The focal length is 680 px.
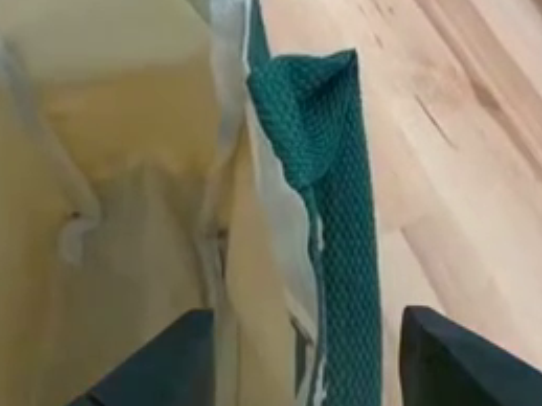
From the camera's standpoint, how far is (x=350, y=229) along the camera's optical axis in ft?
0.472

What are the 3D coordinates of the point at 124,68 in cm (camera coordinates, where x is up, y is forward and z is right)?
(4.0, 20.1, -4.3)

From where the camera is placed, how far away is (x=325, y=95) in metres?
0.154

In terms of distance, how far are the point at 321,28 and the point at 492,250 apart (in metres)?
0.132

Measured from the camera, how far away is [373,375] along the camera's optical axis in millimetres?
134

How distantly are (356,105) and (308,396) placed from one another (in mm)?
69

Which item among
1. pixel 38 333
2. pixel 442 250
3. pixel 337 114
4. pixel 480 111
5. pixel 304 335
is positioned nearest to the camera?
pixel 304 335

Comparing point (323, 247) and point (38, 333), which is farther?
point (38, 333)

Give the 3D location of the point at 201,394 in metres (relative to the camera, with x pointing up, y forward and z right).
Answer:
(-0.024, 0.084, -0.009)

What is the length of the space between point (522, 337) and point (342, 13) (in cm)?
17.2

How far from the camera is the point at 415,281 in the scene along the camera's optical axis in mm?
280

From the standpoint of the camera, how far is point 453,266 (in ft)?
0.925

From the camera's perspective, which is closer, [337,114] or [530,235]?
[337,114]

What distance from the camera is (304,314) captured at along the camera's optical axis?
12.8 cm

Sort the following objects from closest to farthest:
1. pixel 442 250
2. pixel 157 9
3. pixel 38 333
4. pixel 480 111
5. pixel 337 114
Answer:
pixel 337 114 → pixel 157 9 → pixel 38 333 → pixel 442 250 → pixel 480 111

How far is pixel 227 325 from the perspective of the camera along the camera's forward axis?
0.255 metres

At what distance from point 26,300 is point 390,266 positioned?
5.64 inches

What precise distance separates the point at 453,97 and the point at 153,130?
0.149 m

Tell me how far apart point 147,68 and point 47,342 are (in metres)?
0.113

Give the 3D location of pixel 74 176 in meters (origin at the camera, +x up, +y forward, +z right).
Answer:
(0.009, 0.242, -0.070)

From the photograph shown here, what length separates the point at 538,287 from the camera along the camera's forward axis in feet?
0.912

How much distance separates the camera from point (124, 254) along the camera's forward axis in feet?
0.868

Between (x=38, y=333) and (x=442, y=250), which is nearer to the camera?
(x=38, y=333)
